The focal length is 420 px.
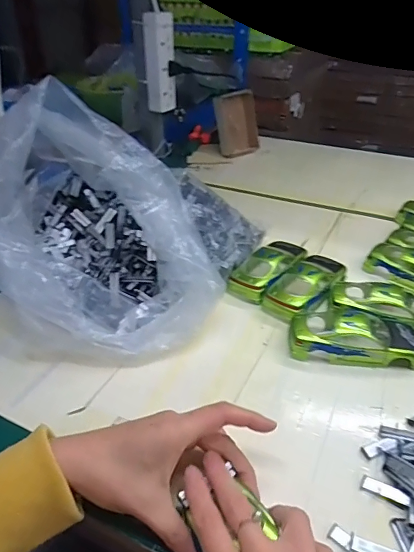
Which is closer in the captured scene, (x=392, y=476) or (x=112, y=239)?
(x=392, y=476)

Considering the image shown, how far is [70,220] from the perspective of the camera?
50.4cm

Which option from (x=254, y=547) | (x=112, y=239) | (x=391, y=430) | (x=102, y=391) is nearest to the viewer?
(x=254, y=547)

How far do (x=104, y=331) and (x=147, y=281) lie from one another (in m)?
0.093

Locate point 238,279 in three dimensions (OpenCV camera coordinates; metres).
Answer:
(0.037, 0.004, 0.490)

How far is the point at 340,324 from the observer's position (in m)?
0.406

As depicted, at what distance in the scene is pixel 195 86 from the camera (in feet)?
3.424

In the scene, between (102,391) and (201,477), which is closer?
(201,477)

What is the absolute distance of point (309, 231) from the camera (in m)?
0.614

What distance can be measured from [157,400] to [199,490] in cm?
12.0

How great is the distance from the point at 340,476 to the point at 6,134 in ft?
1.316

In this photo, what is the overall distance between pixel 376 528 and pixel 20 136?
0.422 meters

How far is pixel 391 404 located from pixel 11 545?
30.7 centimetres

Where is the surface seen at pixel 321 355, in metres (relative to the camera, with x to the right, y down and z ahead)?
(0.110, 0.077, 0.410)

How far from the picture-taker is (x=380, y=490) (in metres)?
0.306

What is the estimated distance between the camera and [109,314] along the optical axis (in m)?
0.430

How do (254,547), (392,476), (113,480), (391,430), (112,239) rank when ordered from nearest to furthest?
(254,547)
(113,480)
(392,476)
(391,430)
(112,239)

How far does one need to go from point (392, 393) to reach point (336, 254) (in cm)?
23.8

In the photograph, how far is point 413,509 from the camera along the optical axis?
288 mm

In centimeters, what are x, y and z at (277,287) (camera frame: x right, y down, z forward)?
(7.9, 1.3, 47.2)

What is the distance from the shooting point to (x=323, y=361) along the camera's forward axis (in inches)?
16.26

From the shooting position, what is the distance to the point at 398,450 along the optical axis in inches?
12.84
